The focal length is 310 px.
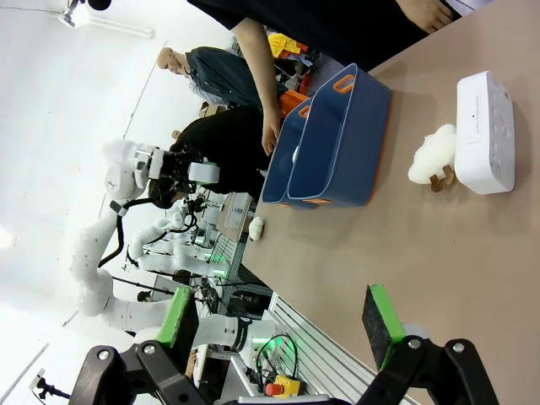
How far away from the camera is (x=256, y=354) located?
1028 millimetres

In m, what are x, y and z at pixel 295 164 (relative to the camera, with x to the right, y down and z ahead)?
(0.057, -0.098, 0.681)

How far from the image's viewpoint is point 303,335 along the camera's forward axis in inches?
35.76

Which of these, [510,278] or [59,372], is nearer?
[510,278]

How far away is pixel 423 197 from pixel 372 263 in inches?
5.54

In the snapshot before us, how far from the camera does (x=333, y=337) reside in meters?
0.510

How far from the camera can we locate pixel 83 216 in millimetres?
4462

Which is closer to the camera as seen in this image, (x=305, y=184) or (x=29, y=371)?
(x=305, y=184)

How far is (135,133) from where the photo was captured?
4.629 metres

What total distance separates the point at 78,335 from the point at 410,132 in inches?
192.08

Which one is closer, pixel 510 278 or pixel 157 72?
pixel 510 278

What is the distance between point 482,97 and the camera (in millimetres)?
255

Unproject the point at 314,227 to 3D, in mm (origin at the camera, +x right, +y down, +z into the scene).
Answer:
(105, 45, 726)

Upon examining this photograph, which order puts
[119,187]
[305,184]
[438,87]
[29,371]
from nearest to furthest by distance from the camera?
[438,87] < [305,184] < [119,187] < [29,371]

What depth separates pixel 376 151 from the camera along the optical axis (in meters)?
0.534

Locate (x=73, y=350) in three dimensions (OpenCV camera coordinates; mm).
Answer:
(-2695, 1947, 3246)

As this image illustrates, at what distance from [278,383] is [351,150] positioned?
2.271ft

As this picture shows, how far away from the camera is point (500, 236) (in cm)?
27.0

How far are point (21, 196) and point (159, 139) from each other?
8.673 ft

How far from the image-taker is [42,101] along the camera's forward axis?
381.7 cm

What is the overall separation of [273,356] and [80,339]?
4029 millimetres

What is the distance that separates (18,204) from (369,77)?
554.8 cm

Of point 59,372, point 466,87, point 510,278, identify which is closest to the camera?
point 510,278
